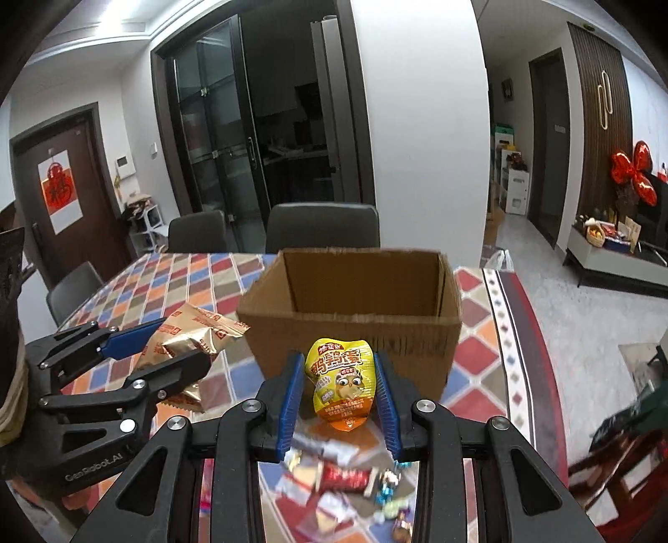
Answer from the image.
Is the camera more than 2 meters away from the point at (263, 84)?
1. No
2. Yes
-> 2
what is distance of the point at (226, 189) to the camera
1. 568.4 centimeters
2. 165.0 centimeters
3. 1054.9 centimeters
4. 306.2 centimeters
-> 2
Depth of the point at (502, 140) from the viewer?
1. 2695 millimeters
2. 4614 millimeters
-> 1
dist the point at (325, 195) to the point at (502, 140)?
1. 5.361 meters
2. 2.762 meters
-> 2
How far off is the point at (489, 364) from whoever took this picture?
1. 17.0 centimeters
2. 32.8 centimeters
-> 2
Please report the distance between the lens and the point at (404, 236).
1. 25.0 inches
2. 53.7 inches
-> 2
